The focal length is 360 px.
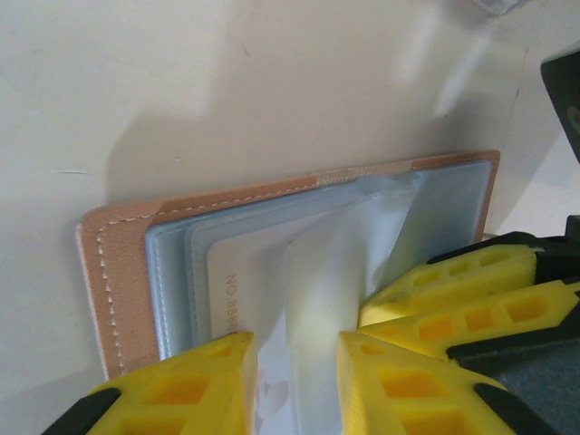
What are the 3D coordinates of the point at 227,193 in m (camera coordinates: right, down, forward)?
(-0.015, -0.006, 0.085)

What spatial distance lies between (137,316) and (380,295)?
0.279ft

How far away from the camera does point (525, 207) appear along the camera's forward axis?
0.198 m

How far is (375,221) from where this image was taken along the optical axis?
118 mm

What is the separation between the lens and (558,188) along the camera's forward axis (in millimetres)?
218

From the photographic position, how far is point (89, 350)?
0.265 feet

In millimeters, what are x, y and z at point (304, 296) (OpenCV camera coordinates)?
(4, 24, 106)

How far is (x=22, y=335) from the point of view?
0.072m

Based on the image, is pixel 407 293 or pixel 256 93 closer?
pixel 256 93

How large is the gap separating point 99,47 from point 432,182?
0.110 m

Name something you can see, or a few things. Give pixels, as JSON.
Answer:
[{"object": "clear pocket sleeve", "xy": [317, 299]}]

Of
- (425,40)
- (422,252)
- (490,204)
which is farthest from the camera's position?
(490,204)

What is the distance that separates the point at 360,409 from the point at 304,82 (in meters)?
0.075

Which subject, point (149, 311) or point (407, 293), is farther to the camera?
point (407, 293)

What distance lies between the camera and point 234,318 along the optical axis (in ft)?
0.297

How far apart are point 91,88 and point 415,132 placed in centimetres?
9.9

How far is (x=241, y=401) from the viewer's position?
7.3cm

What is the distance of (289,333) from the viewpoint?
10.6 centimetres
